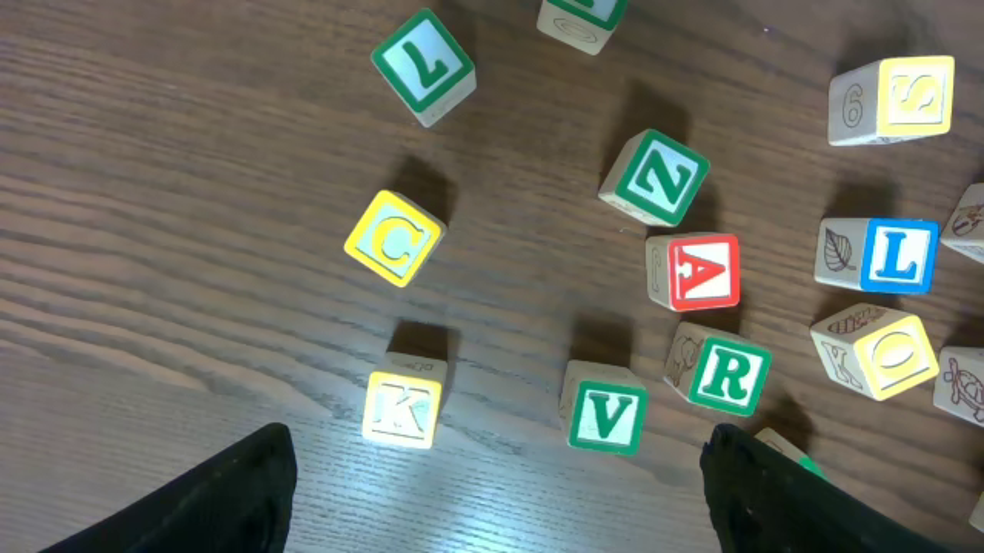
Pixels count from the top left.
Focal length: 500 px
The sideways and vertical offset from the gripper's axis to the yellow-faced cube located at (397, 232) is four centimetres to the left and zero centimetres up.
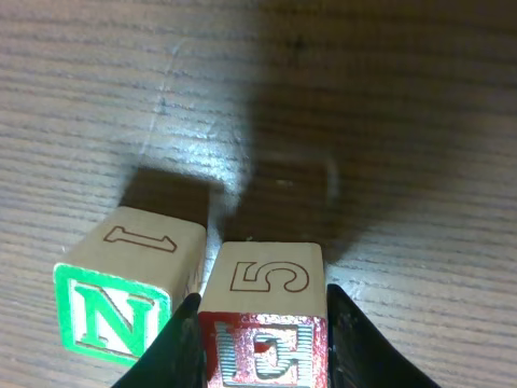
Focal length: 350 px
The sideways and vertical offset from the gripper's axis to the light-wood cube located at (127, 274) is three centimetres to the left and two centimetres up.
